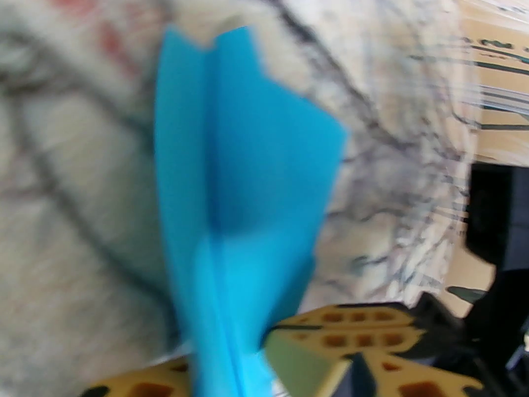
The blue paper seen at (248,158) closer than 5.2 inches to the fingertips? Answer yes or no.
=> yes
